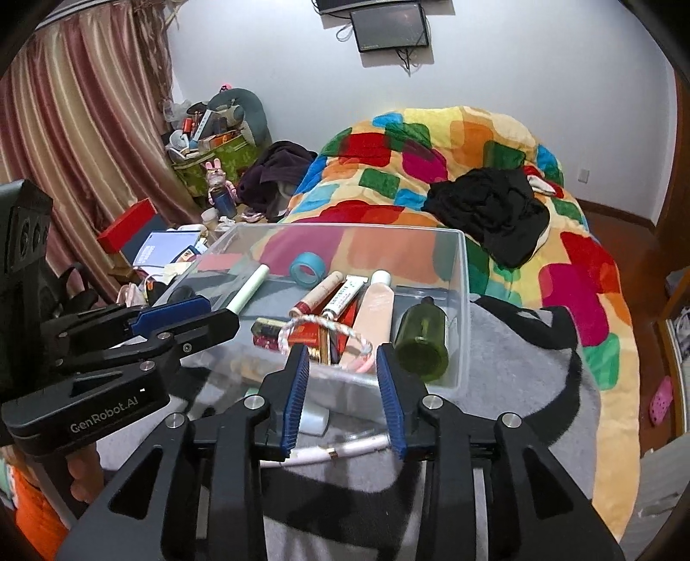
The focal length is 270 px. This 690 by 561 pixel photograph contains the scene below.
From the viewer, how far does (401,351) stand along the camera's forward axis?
0.170 meters

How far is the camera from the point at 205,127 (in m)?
1.408

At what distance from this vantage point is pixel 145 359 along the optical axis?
0.292ft

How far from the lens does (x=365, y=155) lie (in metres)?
0.695

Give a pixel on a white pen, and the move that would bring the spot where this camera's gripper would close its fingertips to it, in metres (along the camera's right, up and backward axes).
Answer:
[341,449], offset (0.000, -0.073, -0.027)

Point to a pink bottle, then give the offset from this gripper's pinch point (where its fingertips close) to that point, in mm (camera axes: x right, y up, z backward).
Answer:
[375,311], offset (30, 16, -95)

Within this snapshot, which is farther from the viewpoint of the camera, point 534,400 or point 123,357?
point 534,400

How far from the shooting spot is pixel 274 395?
0.080 m

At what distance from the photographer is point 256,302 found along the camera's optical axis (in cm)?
30.0

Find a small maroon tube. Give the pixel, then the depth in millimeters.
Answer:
(268, 332), 226 millimeters

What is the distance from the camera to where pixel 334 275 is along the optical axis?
0.952 feet

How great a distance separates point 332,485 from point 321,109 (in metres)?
1.811

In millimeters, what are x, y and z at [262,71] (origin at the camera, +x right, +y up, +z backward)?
(-509, 1423, -1286)

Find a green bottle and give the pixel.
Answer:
(421, 341)

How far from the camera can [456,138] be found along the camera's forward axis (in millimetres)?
636

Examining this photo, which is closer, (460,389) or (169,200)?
(460,389)

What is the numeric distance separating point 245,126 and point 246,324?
5.613 ft

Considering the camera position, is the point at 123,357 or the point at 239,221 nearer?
the point at 123,357

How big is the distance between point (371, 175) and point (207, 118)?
148.9 centimetres

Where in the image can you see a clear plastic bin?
[464, 302]

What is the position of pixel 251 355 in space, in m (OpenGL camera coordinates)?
(-0.055, -0.043, -0.155)

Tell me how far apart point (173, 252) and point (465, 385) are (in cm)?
92.0
